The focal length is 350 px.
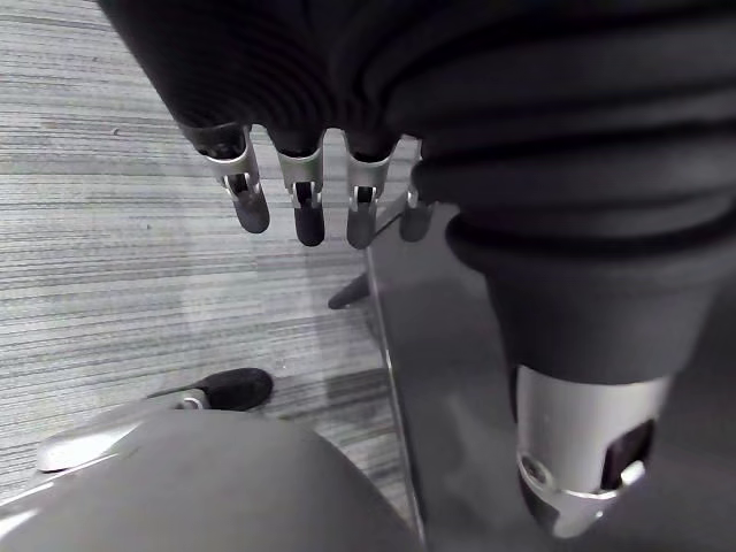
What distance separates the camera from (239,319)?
1.879 ft

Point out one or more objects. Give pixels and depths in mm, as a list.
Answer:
- floor (116, 242): 522 mm

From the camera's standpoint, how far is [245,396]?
0.527 metres

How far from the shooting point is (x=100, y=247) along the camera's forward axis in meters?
0.513

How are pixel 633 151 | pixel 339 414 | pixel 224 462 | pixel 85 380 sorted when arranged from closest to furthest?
pixel 633 151
pixel 224 462
pixel 85 380
pixel 339 414

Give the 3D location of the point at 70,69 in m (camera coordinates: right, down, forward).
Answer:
(-0.472, -0.336, 0.529)

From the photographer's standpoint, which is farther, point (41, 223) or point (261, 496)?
point (41, 223)

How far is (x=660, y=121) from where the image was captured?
3.9 centimetres

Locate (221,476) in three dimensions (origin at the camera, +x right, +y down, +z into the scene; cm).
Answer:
(-4.0, 4.9, 9.0)

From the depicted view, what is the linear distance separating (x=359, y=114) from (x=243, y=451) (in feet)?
0.326

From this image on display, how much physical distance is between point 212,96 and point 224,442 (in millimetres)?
100

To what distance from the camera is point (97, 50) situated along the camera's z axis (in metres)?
0.547

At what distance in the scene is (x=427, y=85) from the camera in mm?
52

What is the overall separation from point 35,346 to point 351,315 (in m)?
0.455

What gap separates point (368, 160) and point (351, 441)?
1.899 feet

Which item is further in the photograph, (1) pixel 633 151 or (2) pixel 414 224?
(2) pixel 414 224

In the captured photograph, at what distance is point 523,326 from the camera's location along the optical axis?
2.39 inches

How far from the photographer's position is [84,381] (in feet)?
1.588
